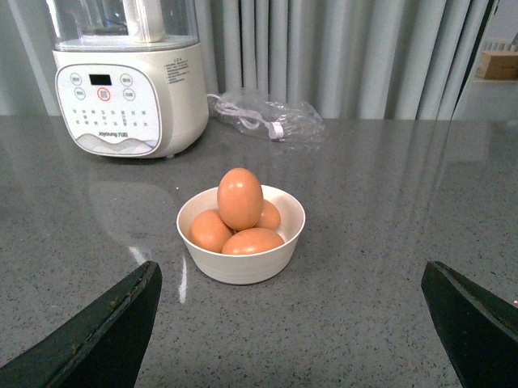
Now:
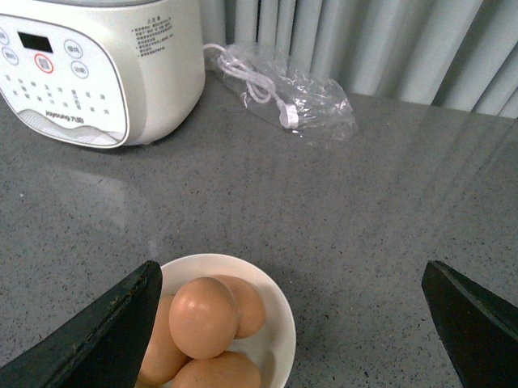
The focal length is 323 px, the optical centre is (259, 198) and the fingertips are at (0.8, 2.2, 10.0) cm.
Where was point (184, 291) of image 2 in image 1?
[225, 180]
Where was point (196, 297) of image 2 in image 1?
[235, 180]
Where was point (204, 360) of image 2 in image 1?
[243, 232]
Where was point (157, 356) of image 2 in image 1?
[210, 231]
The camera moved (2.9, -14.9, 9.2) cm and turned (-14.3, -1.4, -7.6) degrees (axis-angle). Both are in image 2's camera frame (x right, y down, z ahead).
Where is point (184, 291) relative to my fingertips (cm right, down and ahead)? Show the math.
Same point in image 1: (225, 180)
Lens distortion: small
Corrected for the turn = (225, 180) rotated by (14.3, 1.4, 7.6) degrees = (240, 92)
Shift in y = 92 - 291 = -199 px
Pixels from centre = 92 - 198 = -106 px
Depth = (focal length × move down - pixels from centre × move ahead) / shift = (323 × (-14.9) - (-106) × 9.2) / (-199) = (-4812.7 - (-975.2)) / (-199) = -3837.5 / (-199) = 19.3 cm
Right of the camera = (x - centre x) × depth / focal length = (184 - 259) × 19.3 / 323 = -4.5 cm
Down from the camera = (y - centre y) × depth / focal length = (291 - 198) × 19.3 / 323 = 5.6 cm
Offset = (right, down, depth) - fingertips = (-4.5, 5.6, 19.3) - (0.8, 2.2, 10.0) = (-5.3, 3.4, 9.3) cm
Between the fingers? no
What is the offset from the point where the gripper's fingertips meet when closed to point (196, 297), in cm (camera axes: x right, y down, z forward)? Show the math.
Same point in image 1: (235, 180)
Lens distortion: small
Corrected for the turn = (235, 180) rotated by (14.3, 1.4, 7.6) degrees = (250, 94)
Shift in y = 94 - 297 = -203 px
Pixels from centre = 94 - 198 = -104 px
Depth = (focal length × move down - pixels from centre × move ahead) / shift = (323 × (-14.9) - (-104) × 9.2) / (-203) = (-4812.7 - (-956.8)) / (-203) = -3855.9 / (-203) = 19.0 cm
Right of the camera = (x - centre x) × depth / focal length = (196 - 259) × 19.0 / 323 = -3.7 cm
Down from the camera = (y - centre y) × depth / focal length = (297 - 198) × 19.0 / 323 = 5.8 cm
Offset = (right, down, depth) - fingertips = (-3.7, 5.8, 19.0) - (0.8, 2.2, 10.0) = (-4.5, 3.6, 9.0) cm
Between the fingers? no
